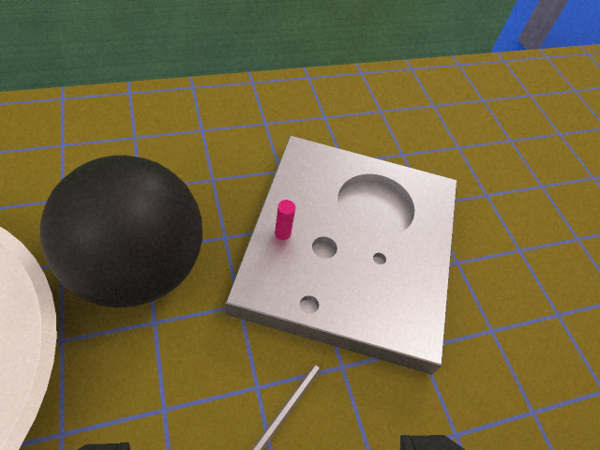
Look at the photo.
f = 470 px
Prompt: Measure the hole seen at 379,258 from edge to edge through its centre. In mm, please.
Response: 6

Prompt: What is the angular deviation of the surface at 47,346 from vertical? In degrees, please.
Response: 90

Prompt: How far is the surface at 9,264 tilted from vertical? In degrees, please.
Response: 50

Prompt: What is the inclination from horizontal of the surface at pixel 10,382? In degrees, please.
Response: 26

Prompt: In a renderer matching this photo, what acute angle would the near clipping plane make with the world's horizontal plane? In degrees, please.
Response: 35

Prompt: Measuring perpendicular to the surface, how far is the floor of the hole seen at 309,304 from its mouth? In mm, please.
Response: 4

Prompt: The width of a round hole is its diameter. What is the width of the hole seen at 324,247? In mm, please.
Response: 11

